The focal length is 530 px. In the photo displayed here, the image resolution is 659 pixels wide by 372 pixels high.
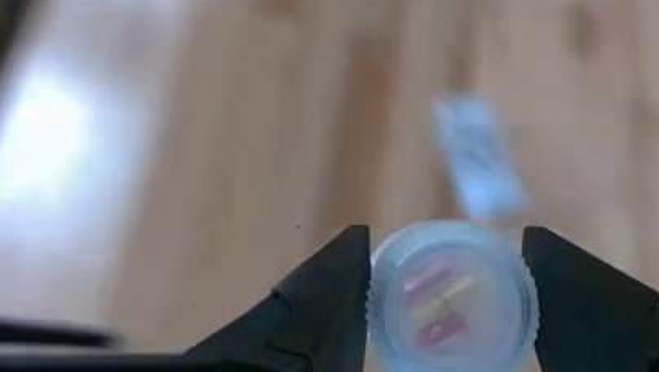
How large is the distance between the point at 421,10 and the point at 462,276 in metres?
0.29

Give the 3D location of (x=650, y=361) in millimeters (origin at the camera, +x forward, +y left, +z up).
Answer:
(57, -37, -21)

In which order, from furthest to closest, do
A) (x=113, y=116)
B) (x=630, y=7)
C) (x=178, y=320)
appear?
(x=113, y=116)
(x=178, y=320)
(x=630, y=7)

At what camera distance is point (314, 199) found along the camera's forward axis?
12.98 inches

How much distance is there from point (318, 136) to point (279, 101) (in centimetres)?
4.2

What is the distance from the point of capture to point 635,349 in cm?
6.0

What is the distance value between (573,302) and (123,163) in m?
0.37

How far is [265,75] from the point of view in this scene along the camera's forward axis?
37.7 centimetres

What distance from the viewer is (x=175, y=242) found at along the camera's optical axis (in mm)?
359

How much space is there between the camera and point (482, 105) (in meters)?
0.30

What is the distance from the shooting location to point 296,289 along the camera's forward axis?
77 millimetres

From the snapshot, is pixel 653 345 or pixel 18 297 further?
pixel 18 297

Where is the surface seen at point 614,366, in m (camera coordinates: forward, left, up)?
(0.066, -0.037, -0.024)

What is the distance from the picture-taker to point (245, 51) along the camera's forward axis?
39.2cm

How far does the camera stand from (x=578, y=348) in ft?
0.25

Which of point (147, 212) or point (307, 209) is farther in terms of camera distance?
point (147, 212)

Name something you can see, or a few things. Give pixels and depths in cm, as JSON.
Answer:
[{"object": "pale translucent medicine bottle", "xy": [451, 312], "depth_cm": 9.0}]
